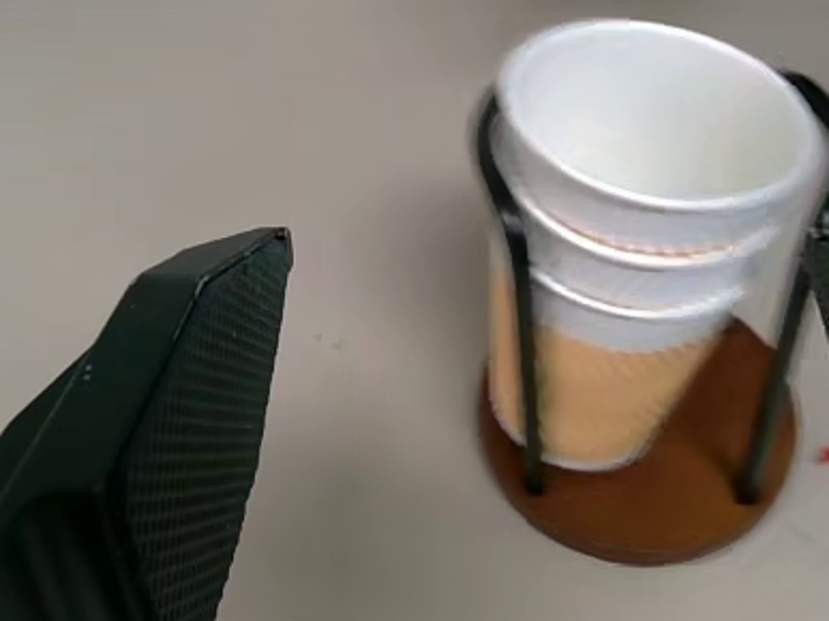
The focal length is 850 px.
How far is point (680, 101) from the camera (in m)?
0.22
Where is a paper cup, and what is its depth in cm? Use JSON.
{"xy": [656, 140], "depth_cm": 22.6}
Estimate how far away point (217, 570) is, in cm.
7.7
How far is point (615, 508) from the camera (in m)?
0.25
